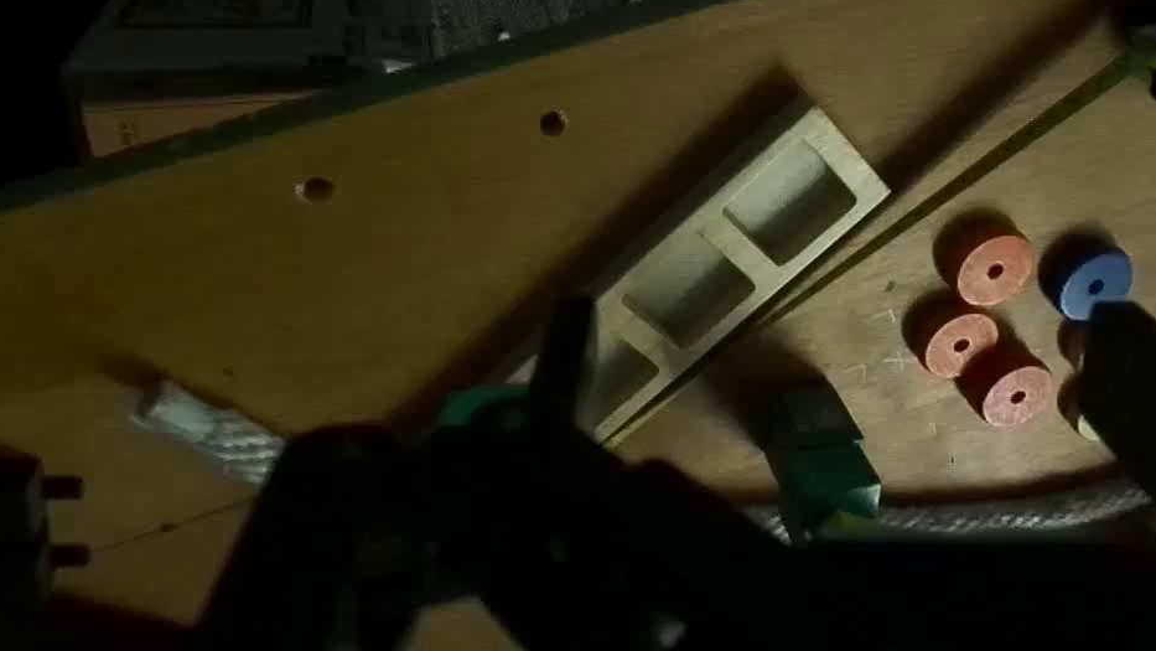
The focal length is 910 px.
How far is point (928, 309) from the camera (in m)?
0.395
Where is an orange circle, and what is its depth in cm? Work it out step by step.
Position in the image: (963, 336)
Edges: (925, 366), (987, 315)
Size in the image = sqrt((987 - 925)^2 + (366 - 315)^2) = 80 px
Physical size: about 3.5 cm
Distance from the camera = focal length * physical size / size in the image = 910 * 3.5 / 80 = 39.8 cm
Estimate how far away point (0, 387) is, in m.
0.311
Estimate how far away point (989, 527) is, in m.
0.458
